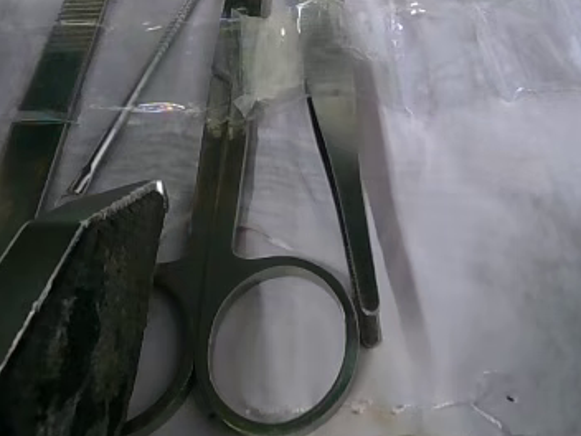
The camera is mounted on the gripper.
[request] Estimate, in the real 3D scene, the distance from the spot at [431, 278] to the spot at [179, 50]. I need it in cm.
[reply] 7.4
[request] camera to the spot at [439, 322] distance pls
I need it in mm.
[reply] 97
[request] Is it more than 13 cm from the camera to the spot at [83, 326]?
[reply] no
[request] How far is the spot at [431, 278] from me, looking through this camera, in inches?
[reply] 4.0
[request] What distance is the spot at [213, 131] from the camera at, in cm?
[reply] 12.0
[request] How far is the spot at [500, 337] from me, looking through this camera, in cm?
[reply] 9.6
